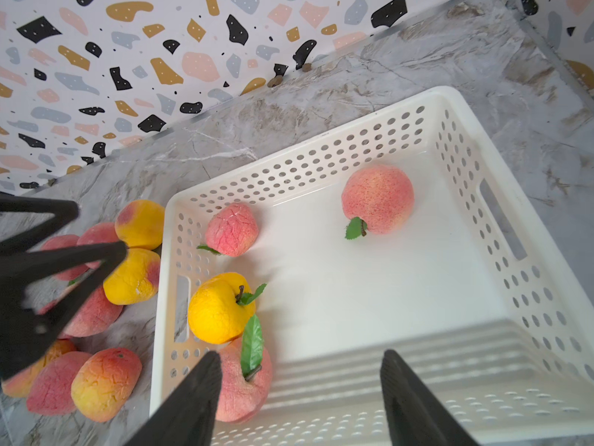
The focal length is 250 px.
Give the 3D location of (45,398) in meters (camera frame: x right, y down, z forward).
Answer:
(-0.296, 0.194, 0.301)

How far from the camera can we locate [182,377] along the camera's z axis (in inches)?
10.03

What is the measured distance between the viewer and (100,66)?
432mm

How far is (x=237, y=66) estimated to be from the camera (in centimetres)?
45.9

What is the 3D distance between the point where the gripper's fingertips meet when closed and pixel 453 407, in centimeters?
17.7

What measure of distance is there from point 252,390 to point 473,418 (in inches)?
6.85

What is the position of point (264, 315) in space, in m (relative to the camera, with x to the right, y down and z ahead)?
(-0.039, 0.105, 0.307)

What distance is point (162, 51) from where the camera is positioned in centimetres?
42.3

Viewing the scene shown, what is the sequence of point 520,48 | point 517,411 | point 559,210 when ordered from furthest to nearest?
point 520,48 → point 559,210 → point 517,411

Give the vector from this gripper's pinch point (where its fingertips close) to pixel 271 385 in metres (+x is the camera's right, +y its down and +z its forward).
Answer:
(-0.030, 0.116, 0.180)

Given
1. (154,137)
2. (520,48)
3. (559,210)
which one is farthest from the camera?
(154,137)

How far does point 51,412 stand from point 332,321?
35.8 cm

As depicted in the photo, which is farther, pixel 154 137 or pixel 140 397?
pixel 154 137

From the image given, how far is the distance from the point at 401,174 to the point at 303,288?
0.161 m

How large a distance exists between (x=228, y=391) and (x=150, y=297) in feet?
0.701

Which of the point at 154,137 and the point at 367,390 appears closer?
the point at 367,390

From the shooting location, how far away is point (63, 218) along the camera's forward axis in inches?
8.51

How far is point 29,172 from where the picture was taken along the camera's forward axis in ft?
2.001

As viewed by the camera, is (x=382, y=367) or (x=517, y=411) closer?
(x=382, y=367)

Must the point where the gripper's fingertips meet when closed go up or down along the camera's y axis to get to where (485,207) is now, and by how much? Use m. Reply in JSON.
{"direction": "up", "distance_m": 0.063}

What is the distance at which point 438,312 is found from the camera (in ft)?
0.804

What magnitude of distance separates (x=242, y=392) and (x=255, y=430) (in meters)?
0.045

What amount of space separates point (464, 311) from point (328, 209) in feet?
0.576

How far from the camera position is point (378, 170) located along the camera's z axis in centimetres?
24.7

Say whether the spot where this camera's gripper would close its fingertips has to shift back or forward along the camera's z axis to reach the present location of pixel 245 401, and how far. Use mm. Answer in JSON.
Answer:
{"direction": "forward", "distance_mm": 131}

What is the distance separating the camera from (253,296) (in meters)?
0.281

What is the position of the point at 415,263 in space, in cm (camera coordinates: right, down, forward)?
(12.8, 4.1, 26.6)
